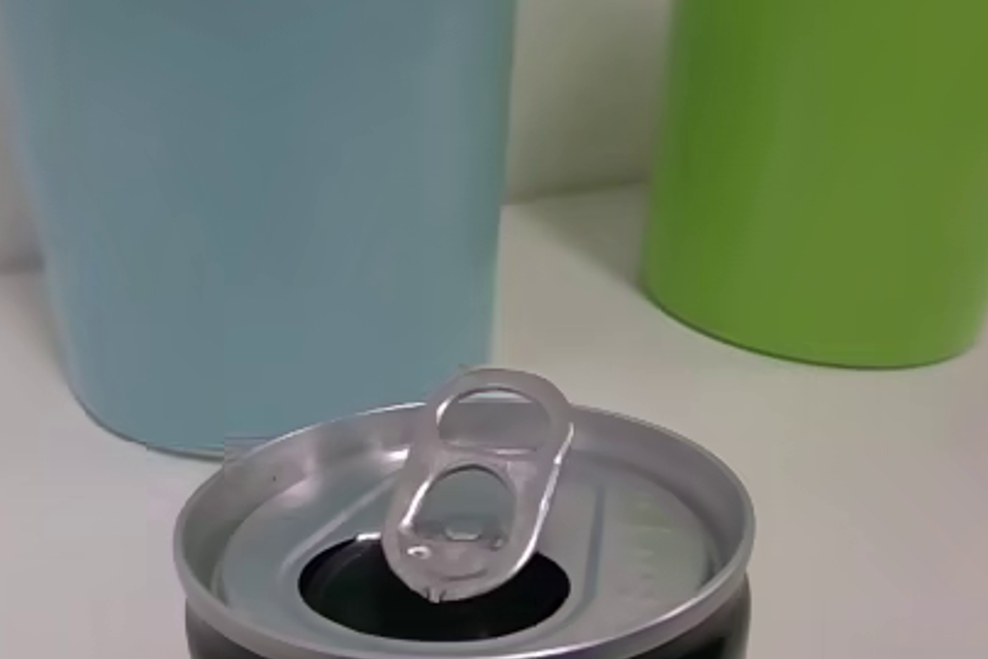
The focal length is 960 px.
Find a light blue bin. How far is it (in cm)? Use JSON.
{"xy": [254, 6], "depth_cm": 22.6}
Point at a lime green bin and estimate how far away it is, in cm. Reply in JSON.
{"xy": [877, 20], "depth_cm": 30.8}
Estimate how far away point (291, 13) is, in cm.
22.9
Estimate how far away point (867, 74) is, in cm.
31.7
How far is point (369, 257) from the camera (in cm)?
27.2
